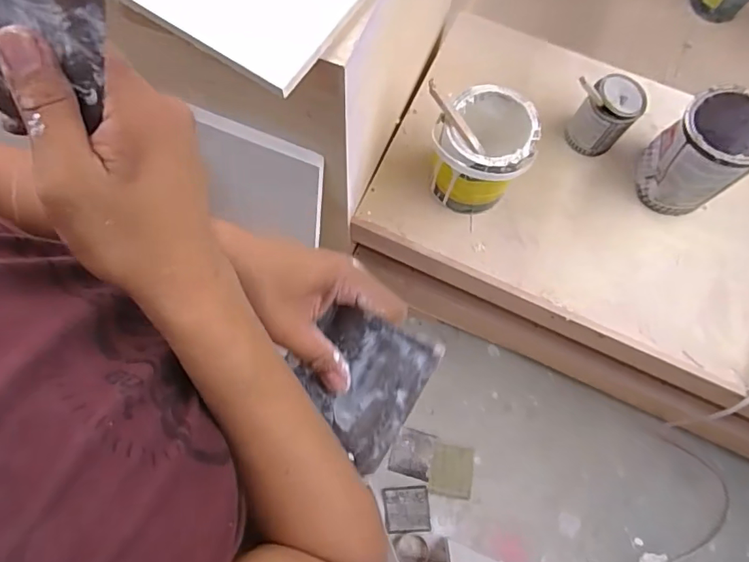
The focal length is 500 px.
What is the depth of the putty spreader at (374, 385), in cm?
34.6
